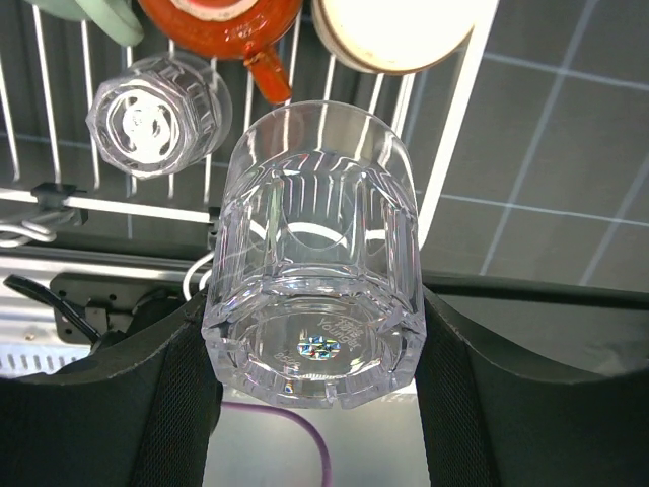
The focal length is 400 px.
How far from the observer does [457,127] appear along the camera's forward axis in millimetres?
212

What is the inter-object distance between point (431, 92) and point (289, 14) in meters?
0.14

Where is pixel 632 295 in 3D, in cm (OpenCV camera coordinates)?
(31.4, 5.1, 40.3)

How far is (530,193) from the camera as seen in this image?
0.34 meters

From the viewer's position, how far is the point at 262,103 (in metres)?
0.29

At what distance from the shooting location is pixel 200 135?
196 mm

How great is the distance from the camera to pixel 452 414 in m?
0.09

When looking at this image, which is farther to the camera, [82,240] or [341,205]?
[82,240]

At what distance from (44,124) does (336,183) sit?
0.878 feet

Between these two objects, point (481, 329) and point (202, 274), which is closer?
point (481, 329)

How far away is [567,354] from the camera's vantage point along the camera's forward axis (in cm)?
42.5

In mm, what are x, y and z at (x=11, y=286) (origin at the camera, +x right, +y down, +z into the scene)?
(-240, 31, 301)

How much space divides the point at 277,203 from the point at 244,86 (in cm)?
19.9

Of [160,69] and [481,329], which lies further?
[160,69]

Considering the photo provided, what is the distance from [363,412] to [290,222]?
1.243ft

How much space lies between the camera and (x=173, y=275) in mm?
341

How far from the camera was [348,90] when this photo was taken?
0.29m

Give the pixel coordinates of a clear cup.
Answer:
(314, 223)
